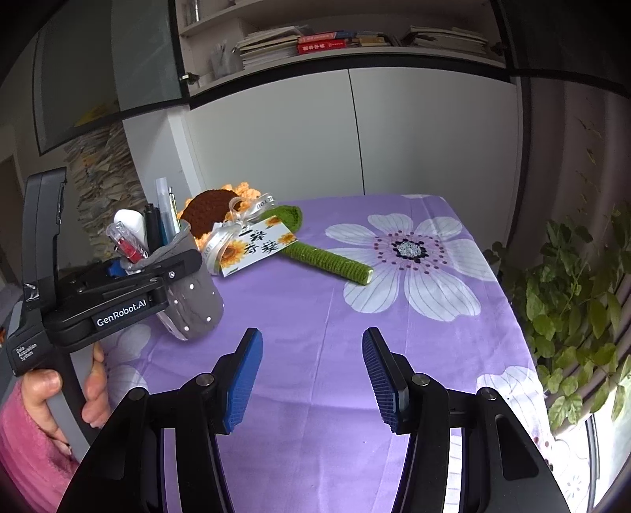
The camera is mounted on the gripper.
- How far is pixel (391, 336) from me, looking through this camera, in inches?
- around 8 in
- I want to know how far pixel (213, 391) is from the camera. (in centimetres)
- around 7 cm
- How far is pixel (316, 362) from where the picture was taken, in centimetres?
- around 20 cm
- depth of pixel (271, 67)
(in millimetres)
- around 496 mm
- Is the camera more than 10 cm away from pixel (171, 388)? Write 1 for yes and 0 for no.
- 1
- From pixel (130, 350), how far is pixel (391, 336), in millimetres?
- around 309 mm
